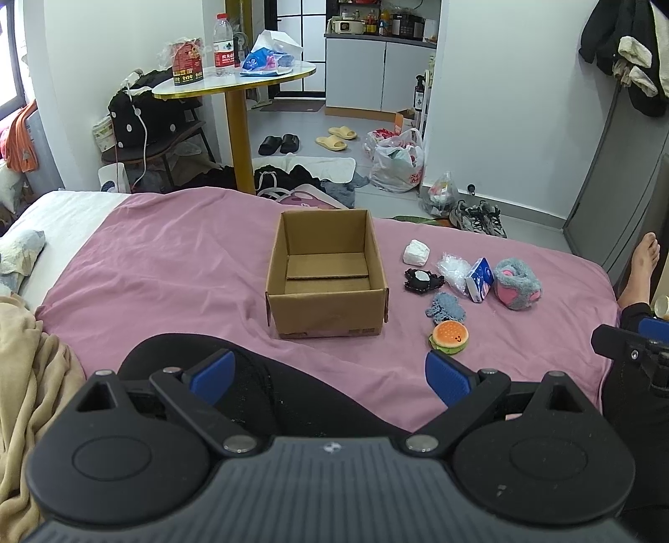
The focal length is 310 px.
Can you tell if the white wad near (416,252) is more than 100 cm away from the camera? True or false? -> false
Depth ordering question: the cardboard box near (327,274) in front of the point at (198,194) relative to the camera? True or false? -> true
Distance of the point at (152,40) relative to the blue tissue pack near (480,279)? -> 177.0 cm
